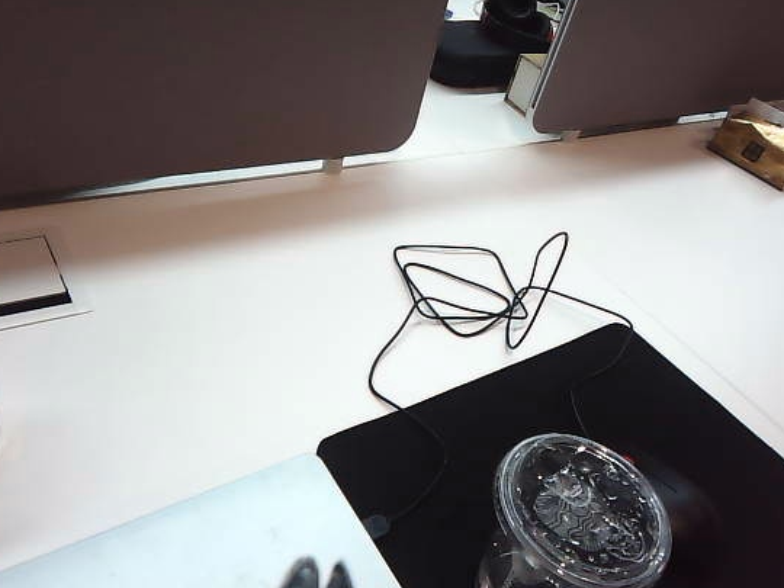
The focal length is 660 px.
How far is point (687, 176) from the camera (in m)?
0.983
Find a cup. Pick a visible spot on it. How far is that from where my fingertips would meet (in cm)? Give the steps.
Where the fingertips would meet: at (322, 586), depth ≈ 9.5 cm
Cup: at (582, 537), depth ≈ 34.3 cm
Forward = object depth − fingertip depth = 34.3 − 9.5 = 24.8 cm
Right of the fingertips ≈ 11.1 cm
Down from the fingertips ≈ 7.4 cm
Straight-line distance = √(forward² + right² + down²) = √(24.8² + 11.1² + 7.4²) = 28.2 cm
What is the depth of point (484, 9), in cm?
113.5
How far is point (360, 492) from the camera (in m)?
0.458
